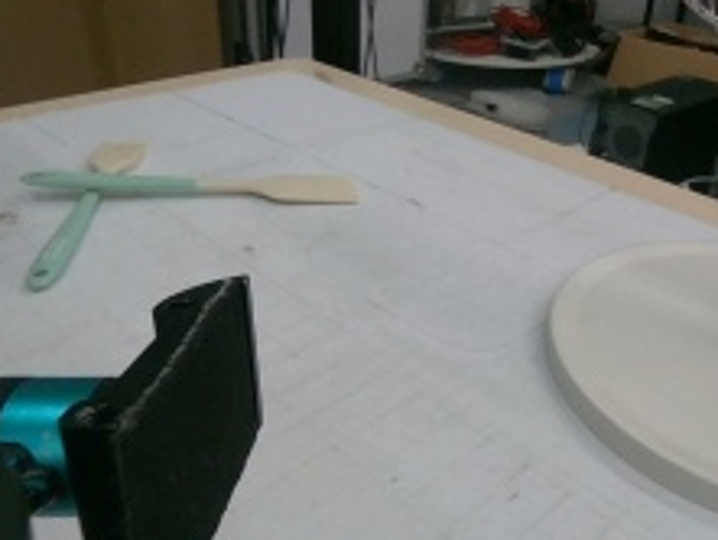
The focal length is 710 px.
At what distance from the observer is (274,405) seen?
0.978ft

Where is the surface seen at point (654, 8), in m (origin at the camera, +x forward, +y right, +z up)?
(3.073, 1.331, 1.176)

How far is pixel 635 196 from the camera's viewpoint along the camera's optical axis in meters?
0.484

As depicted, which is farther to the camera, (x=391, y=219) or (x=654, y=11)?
(x=654, y=11)

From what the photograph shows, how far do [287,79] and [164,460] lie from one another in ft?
2.232

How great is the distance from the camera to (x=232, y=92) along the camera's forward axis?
680 millimetres

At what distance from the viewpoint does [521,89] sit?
2.953 metres

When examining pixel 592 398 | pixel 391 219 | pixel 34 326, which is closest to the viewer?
pixel 592 398

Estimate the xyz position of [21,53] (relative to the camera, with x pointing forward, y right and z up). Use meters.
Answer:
(1.818, -0.812, 0.523)

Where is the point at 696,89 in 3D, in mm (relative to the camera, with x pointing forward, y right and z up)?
(1747, 872, 466)

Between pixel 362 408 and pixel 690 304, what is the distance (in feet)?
0.579

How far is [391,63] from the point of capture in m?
2.655

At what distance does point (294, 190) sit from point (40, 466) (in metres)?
0.417

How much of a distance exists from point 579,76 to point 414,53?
84.6 centimetres

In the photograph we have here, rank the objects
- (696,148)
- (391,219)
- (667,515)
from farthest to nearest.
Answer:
(696,148) → (391,219) → (667,515)

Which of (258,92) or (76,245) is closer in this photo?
(76,245)

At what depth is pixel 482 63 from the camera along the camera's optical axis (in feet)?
9.293

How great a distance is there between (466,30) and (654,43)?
2.697 ft

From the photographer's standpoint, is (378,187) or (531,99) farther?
(531,99)

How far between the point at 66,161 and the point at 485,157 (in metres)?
0.305

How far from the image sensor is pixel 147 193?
473 mm

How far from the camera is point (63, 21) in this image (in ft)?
6.081

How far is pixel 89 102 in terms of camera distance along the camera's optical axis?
698 mm
